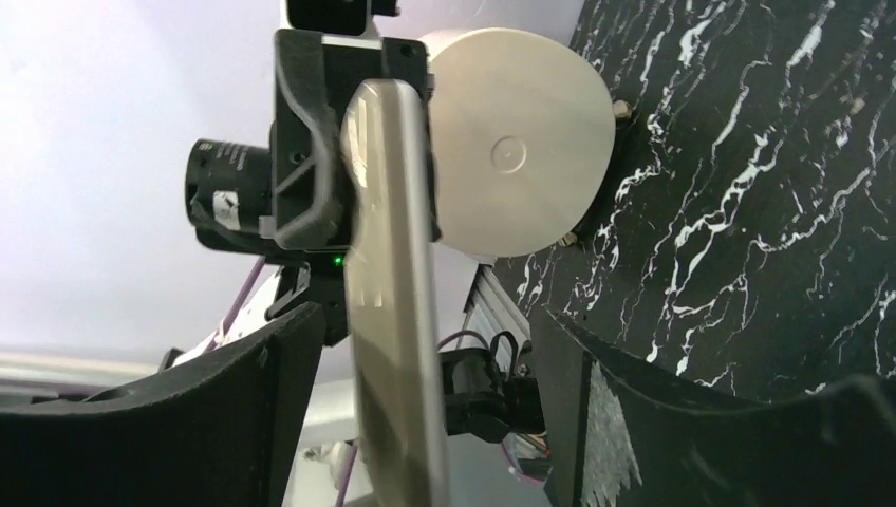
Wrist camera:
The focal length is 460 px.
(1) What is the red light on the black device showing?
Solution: The small light on the black device is green, not red, and what it shows isn't clear from the photo.
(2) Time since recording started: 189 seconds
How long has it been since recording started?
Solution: 189 seconds
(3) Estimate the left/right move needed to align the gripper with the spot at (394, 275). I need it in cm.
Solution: 0.7 centimetres left
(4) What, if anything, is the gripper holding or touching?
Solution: Nothing clearly visible
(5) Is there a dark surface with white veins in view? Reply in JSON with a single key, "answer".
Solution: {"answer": "yes"}
